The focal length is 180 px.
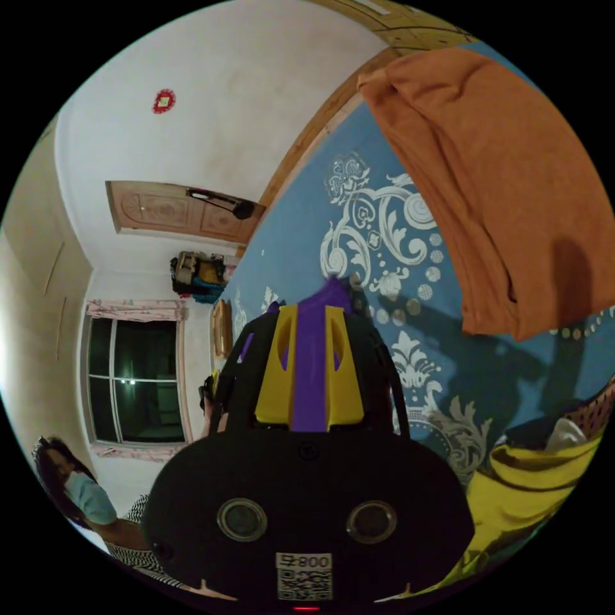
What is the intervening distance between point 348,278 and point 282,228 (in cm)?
31.0

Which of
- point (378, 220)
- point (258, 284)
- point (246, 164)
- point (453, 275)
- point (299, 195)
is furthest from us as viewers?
point (246, 164)

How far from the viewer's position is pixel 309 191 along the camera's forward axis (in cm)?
38.2

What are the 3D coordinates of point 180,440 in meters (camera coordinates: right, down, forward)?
(-2.428, 2.438, 2.421)

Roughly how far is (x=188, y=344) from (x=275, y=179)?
3.065m

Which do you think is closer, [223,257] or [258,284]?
[258,284]

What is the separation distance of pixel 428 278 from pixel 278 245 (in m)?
0.431

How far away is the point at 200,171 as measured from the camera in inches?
57.51

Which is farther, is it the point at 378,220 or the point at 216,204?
the point at 216,204

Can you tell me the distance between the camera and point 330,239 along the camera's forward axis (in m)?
0.326

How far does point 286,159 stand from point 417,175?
2.148m

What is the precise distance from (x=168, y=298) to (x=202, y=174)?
7.958 ft

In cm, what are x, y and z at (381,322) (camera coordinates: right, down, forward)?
(10.1, 1.2, 23.3)

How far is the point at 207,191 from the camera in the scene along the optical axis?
175.0 cm

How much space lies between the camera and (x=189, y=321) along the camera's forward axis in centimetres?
302.8

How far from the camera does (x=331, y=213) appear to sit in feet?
1.053

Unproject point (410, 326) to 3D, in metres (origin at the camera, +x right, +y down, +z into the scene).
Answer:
(0.125, 0.016, 0.198)

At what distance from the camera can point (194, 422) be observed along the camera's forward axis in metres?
2.481

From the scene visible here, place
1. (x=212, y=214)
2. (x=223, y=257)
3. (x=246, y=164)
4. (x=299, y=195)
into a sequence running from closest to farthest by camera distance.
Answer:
(x=299, y=195)
(x=246, y=164)
(x=212, y=214)
(x=223, y=257)

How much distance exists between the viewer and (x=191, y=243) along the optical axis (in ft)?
8.287

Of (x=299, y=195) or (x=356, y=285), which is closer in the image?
(x=356, y=285)

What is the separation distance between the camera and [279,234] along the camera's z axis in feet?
1.663

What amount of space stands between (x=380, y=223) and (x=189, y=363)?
357.7 cm
